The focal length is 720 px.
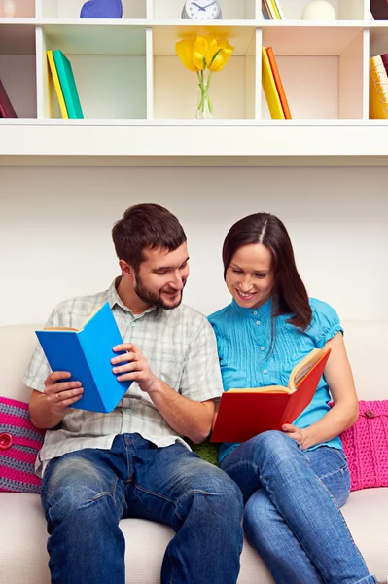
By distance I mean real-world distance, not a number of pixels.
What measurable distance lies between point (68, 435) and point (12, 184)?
39.3 inches

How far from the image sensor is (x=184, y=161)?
2.36 m

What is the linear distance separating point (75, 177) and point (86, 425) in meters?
0.98

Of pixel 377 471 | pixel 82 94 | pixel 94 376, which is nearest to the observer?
pixel 94 376

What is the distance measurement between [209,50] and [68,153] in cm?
52

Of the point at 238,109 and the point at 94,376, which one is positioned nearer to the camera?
the point at 94,376

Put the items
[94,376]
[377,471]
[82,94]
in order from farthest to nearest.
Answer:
[82,94], [377,471], [94,376]

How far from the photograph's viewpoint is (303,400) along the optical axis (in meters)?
1.78

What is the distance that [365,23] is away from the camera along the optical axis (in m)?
2.15

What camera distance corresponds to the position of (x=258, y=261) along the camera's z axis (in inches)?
75.7

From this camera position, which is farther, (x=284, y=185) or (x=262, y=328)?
(x=284, y=185)

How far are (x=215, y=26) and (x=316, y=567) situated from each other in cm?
151

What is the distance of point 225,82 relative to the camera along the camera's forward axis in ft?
8.02

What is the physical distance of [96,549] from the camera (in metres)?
1.41

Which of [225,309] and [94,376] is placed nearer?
[94,376]

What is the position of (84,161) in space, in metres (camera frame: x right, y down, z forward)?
(-0.35, -0.42, 2.32)

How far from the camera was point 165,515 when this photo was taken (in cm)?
162

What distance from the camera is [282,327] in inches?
78.8

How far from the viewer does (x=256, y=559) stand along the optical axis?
157 cm

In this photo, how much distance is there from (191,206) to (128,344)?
93 centimetres

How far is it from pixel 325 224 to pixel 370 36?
24.6 inches

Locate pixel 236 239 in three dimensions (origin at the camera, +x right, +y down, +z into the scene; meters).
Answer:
(0.12, -0.14, 1.95)

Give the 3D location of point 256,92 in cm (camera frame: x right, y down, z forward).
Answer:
(19, -59, 215)
